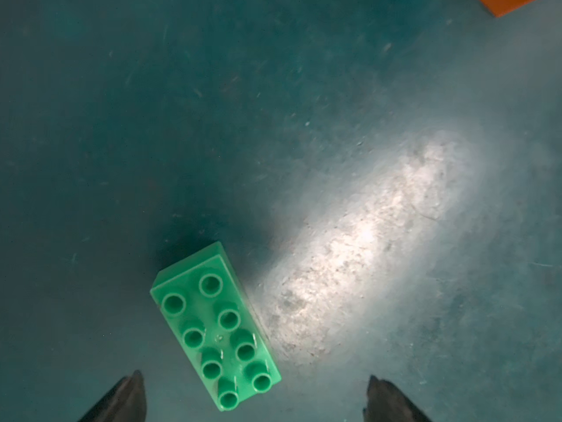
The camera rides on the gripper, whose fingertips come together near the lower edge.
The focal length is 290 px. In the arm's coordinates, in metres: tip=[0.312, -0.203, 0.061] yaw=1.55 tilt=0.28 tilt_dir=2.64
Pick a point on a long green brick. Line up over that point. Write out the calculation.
Long green brick: pixel (216, 327)
Spot straight below the gripper: (248, 348)
Offset right in the picture ≈ -0.012 m
Offset up in the picture ≈ 0.009 m
Picture right, in the arm's axes = (cos(yaw), sin(yaw)) = (cos(1.55), sin(1.55)) = (0.021, 1.000)
Picture up, in the arm's axes = (-sin(yaw), cos(yaw)) = (-1.000, 0.021)
Move = offset right * picture right + offset up * picture up = -0.012 * (0.021, 1.000) + 0.009 * (-1.000, 0.021) = (-0.009, -0.012) m
Target = tip + move = (0.312, -0.203) + (-0.009, -0.012) = (0.303, -0.215) m
Length of the move = sqrt((-0.009)^2 + (-0.012)^2) = 0.015 m
Already lined up (within 0.02 m)? 0.015 < 0.02, so yes
